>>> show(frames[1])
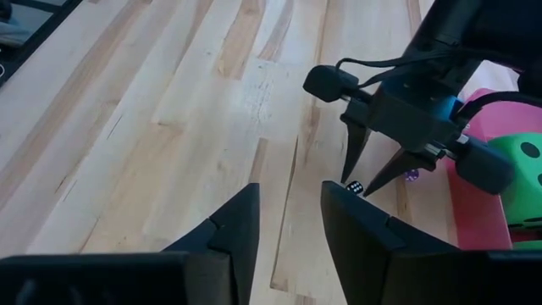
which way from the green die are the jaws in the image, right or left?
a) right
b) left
b

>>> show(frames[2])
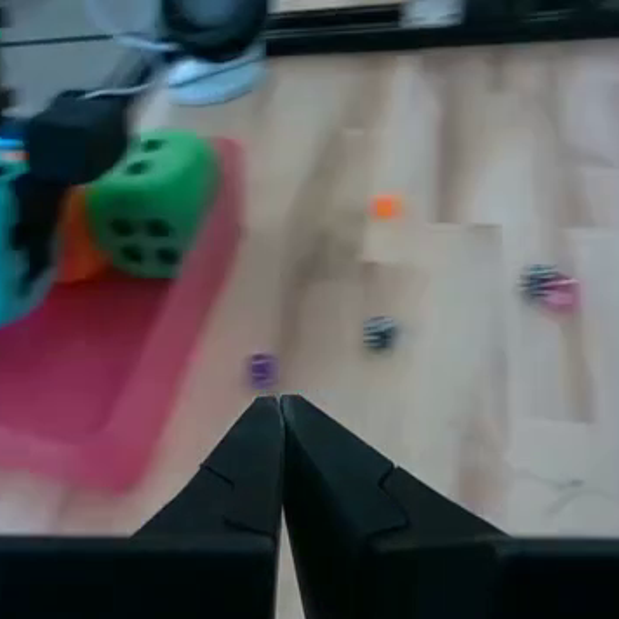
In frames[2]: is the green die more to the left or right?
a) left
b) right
a

